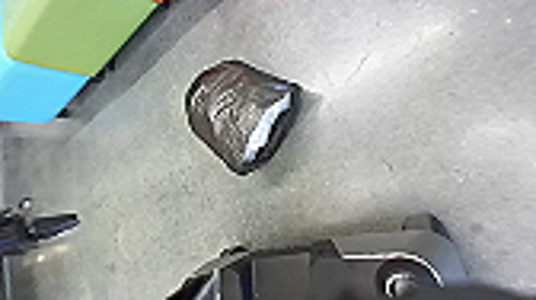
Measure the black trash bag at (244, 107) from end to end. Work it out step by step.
True size: about 30.0 cm
Edge pixels: (209, 72), (279, 142)
Apparent size = sqrt((279 - 209)^2 + (142 - 72)^2) = 99 px
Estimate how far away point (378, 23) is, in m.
0.775
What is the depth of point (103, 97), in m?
1.580
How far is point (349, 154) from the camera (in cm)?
80.8
